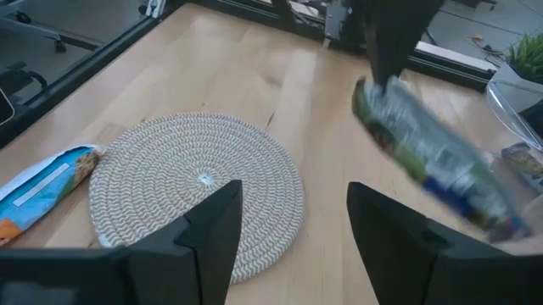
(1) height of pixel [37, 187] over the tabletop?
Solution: approximately 2.1 centimeters
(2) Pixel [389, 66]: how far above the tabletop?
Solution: approximately 15.8 centimeters
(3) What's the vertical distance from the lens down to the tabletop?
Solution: approximately 23.0 centimeters
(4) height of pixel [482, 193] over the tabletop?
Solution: approximately 13.3 centimeters
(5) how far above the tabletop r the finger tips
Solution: approximately 14.2 centimeters
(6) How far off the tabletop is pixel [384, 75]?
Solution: approximately 15.3 centimeters
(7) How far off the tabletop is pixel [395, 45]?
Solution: approximately 17.0 centimeters
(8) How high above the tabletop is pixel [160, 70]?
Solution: approximately 0.0 centimeters
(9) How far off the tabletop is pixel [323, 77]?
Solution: approximately 0.0 centimeters
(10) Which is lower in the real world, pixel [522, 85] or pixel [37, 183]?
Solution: pixel [37, 183]
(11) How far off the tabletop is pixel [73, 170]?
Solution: approximately 1.9 centimeters
